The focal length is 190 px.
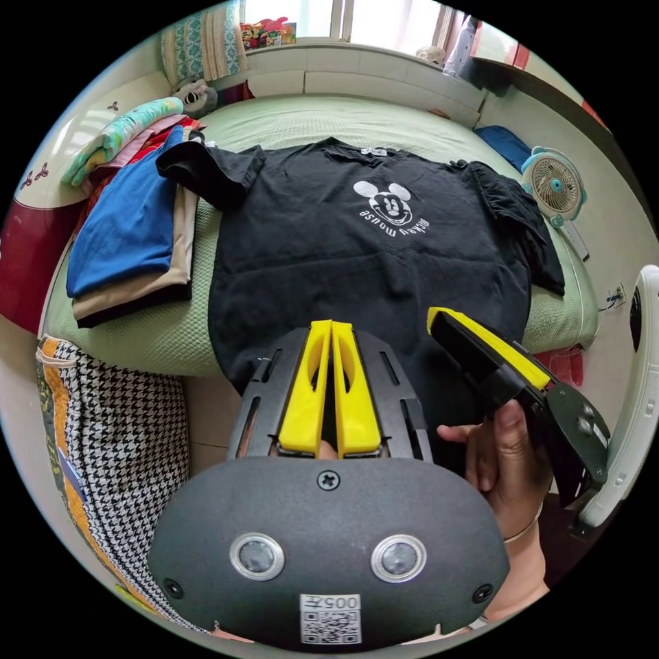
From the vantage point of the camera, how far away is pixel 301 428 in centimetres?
6.6

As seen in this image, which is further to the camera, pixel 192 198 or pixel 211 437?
pixel 211 437

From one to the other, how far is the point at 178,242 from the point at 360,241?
24.0 cm

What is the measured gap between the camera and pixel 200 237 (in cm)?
22.3

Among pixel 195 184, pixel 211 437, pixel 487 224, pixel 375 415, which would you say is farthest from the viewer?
pixel 211 437

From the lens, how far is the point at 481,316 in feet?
0.690

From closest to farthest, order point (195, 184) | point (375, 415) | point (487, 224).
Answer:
point (375, 415)
point (195, 184)
point (487, 224)

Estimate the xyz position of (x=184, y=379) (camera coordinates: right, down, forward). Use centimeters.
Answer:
(-54.2, 16.4, 56.0)

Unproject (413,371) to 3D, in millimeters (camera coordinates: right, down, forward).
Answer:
(85, 39, 192)

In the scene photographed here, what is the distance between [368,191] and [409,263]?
6.04 inches

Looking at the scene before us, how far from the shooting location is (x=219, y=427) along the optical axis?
0.543m

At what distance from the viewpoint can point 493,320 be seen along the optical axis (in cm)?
20.9

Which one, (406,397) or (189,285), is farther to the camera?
(189,285)

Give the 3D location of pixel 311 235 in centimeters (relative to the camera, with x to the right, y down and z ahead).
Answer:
(-2.9, -12.8, 23.0)

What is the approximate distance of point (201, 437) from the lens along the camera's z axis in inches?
20.57

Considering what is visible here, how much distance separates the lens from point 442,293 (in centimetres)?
21.7

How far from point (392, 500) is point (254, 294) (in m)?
0.220

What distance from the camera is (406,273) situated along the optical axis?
0.218 meters

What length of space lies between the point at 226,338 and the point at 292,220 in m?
0.180

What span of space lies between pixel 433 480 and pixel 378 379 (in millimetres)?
49

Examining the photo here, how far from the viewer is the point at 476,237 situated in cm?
24.5

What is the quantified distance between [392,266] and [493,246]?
0.214m
